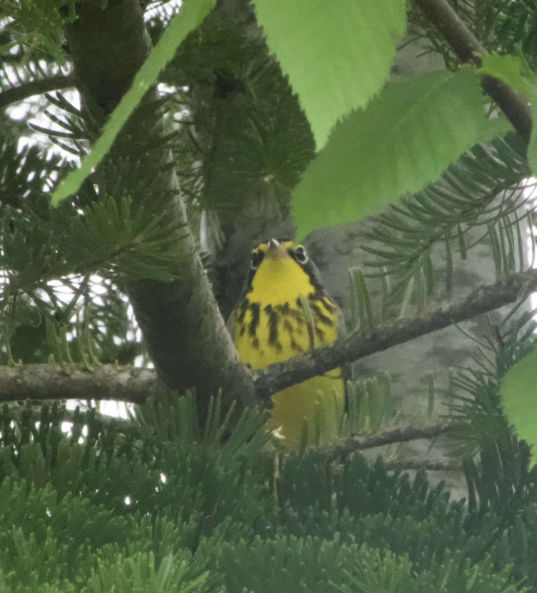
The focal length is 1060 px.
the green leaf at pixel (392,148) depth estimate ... 12 inches
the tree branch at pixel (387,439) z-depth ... 21 inches
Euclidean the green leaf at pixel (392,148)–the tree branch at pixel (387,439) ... 10 inches
